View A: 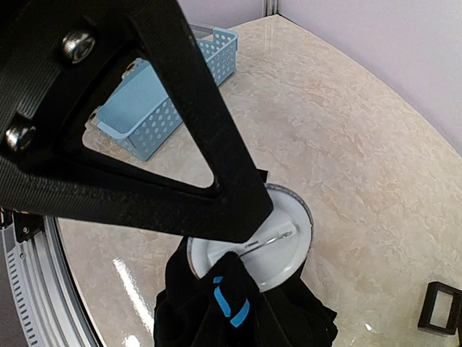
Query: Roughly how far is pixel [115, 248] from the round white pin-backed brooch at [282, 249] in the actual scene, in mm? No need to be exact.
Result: 309 millimetres
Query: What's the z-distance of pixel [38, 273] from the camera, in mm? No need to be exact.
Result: 290 millimetres or so.
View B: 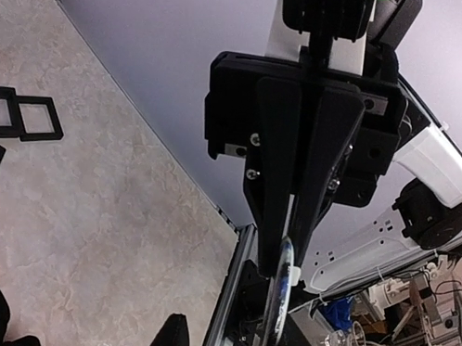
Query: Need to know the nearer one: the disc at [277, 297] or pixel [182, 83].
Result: The nearer one is the disc at [277, 297].
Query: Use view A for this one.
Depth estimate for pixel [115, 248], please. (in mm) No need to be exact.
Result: 314 millimetres, roughly.
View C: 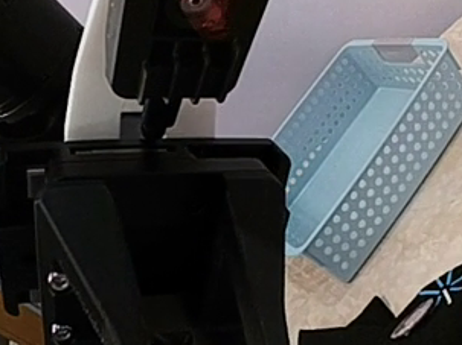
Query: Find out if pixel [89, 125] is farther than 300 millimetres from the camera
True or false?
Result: False
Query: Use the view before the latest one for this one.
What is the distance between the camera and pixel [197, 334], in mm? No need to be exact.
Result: Roughly 468 millimetres.
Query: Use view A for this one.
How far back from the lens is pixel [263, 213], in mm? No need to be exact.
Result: Its depth is about 69 millimetres.
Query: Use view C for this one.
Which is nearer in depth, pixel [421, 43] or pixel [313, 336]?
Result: Pixel [313, 336].
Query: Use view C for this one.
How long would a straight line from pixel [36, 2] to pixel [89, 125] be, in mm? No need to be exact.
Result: It's about 59 millimetres.
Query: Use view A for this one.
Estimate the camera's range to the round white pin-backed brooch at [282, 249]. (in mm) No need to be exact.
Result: About 81 millimetres from the camera.
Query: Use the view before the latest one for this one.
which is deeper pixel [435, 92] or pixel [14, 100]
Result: That's pixel [435, 92].
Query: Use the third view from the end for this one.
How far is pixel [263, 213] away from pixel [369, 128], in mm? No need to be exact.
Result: My estimate is 417 millimetres.
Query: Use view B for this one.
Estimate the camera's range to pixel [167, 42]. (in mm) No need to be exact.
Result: Somewhere near 612 millimetres.
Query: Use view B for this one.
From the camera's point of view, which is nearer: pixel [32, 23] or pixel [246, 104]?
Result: Should be pixel [246, 104].
